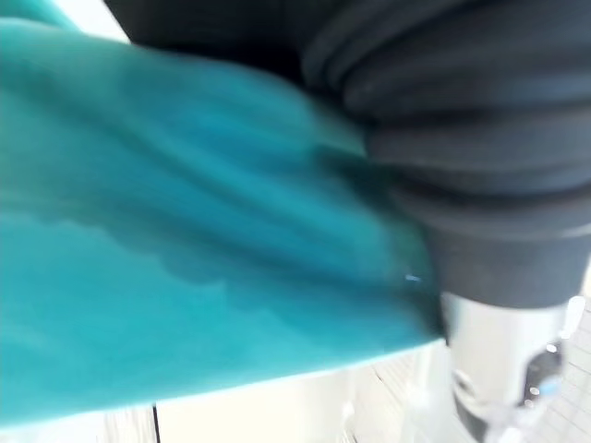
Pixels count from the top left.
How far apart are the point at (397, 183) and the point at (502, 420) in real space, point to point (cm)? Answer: 6.4 cm
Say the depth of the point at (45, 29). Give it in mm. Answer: 68 mm
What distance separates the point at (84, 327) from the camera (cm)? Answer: 7.6 cm
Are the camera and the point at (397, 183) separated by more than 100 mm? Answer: nope
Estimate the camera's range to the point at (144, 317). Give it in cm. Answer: 7.7 cm
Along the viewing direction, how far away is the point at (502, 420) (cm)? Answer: 7.2 cm
